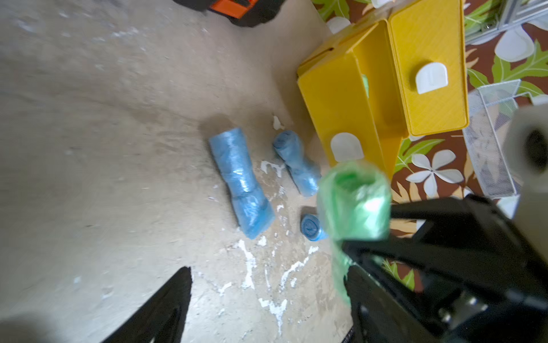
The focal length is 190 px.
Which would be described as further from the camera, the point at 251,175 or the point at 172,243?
the point at 251,175

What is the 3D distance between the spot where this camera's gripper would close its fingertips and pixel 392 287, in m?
0.092

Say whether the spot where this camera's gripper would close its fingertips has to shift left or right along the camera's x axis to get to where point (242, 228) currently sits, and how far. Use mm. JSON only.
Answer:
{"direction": "left", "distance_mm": 32}

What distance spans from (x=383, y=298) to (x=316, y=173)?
0.777 feet

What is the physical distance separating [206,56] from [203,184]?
13.3 cm

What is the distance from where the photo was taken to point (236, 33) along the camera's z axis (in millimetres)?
253

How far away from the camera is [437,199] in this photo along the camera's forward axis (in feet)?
0.471

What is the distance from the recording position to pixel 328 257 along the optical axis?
38.1cm

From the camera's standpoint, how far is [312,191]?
1.013ft

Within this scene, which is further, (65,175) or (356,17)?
(356,17)

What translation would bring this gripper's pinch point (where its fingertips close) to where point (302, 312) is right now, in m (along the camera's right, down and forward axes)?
(0.048, 0.158, 0.201)

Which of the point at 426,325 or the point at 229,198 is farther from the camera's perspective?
the point at 229,198

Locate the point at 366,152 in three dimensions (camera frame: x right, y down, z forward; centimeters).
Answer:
(11.5, -1.8, 23.3)

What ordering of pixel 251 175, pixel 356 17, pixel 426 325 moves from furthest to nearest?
pixel 356 17, pixel 251 175, pixel 426 325

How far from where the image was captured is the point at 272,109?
0.293m

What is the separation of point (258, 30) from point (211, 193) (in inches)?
9.42

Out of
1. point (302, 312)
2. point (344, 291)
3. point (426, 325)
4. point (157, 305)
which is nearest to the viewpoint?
point (157, 305)

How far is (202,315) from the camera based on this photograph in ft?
0.585

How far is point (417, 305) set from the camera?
0.419 ft

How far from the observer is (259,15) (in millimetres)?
232

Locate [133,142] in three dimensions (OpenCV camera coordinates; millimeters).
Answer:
(-110, -19, 152)

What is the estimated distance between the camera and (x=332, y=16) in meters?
0.540

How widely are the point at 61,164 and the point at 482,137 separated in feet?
2.927

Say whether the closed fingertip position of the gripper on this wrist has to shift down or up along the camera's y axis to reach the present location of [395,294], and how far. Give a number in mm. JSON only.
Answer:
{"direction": "down", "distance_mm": 29}

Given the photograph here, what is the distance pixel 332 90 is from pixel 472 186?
26.23 inches

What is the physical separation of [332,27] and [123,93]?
0.614 metres

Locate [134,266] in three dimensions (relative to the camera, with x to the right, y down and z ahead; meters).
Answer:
(-0.103, 0.069, 0.144)
